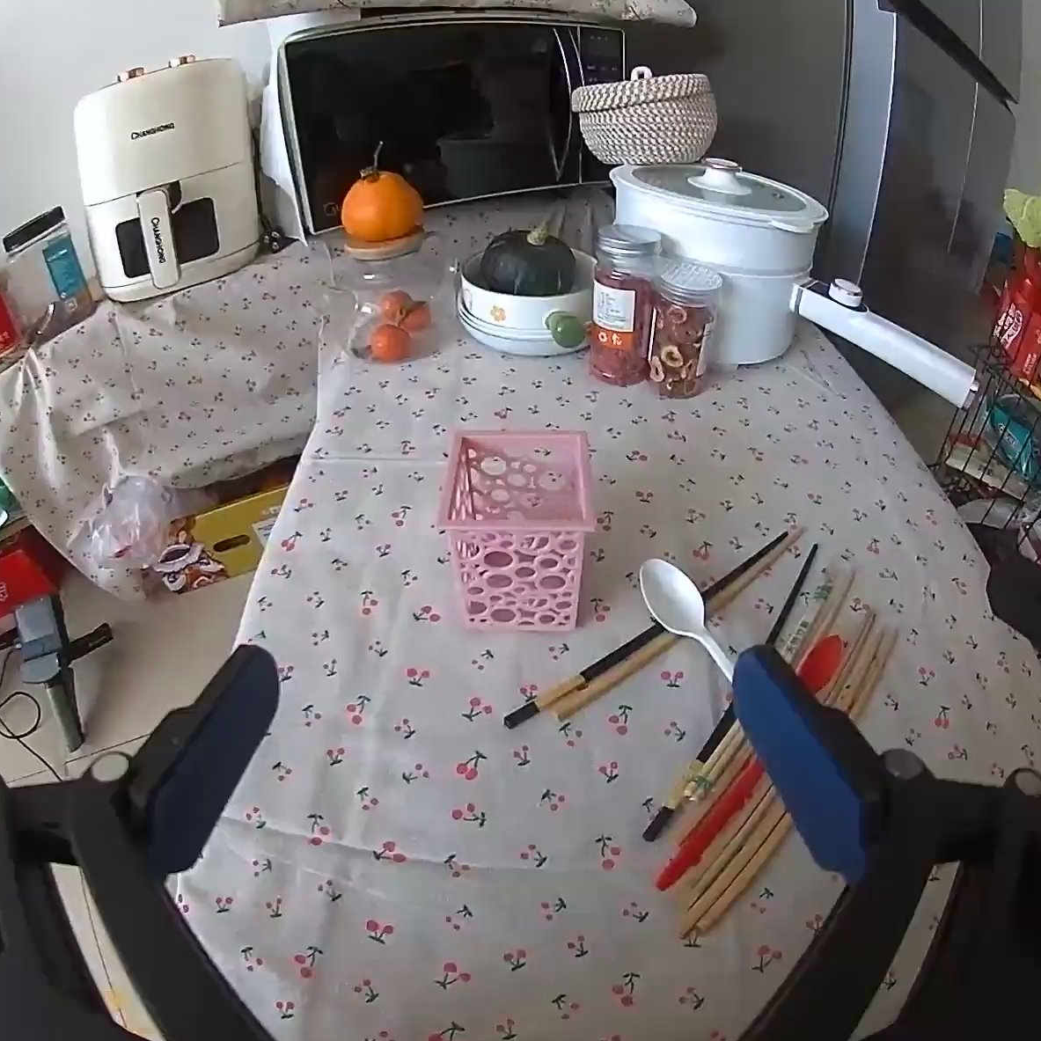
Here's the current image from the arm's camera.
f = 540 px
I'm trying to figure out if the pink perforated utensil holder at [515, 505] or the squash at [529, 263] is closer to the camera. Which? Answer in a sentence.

From the camera's viewpoint, the closer of the pink perforated utensil holder at [515, 505] and the squash at [529, 263] is the pink perforated utensil holder.

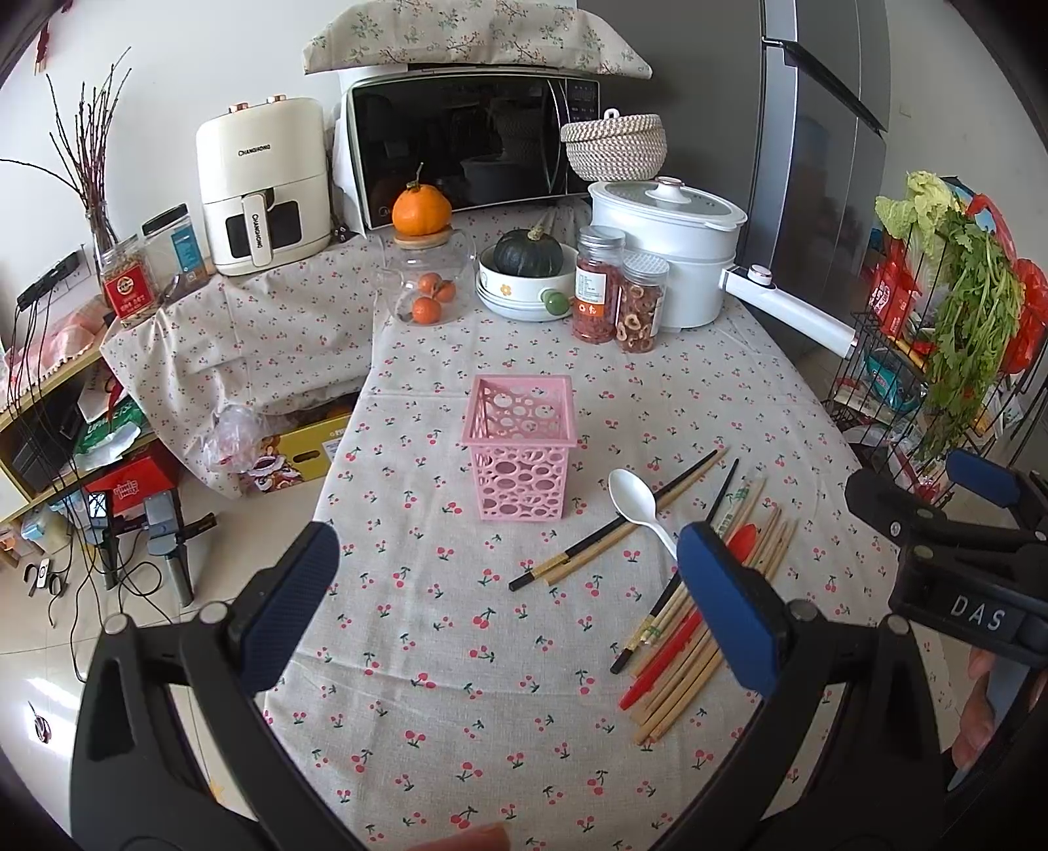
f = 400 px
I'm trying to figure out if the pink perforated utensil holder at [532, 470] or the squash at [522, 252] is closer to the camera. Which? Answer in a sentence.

From the camera's viewpoint, the closer of the pink perforated utensil holder at [532, 470] and the squash at [522, 252] is the pink perforated utensil holder.

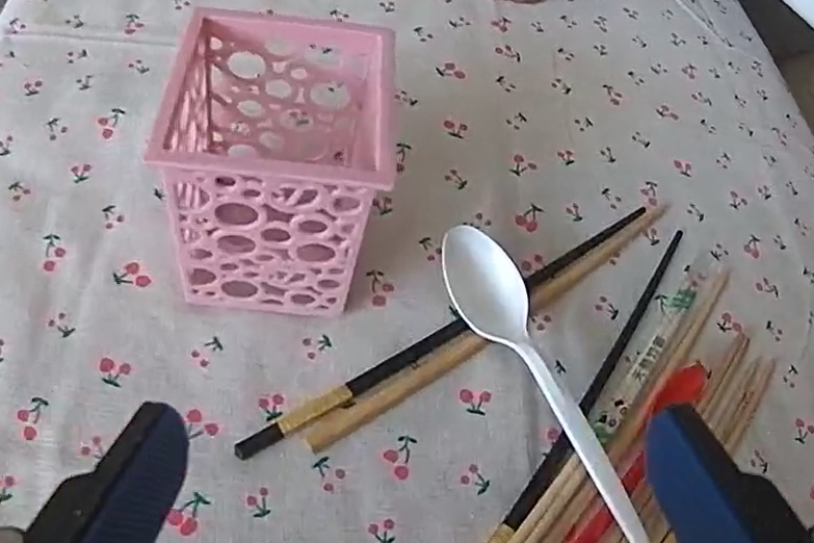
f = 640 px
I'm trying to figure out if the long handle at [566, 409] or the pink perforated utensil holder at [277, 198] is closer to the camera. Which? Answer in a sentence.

From the camera's viewpoint, the closer of the long handle at [566, 409] and the pink perforated utensil holder at [277, 198] is the pink perforated utensil holder.

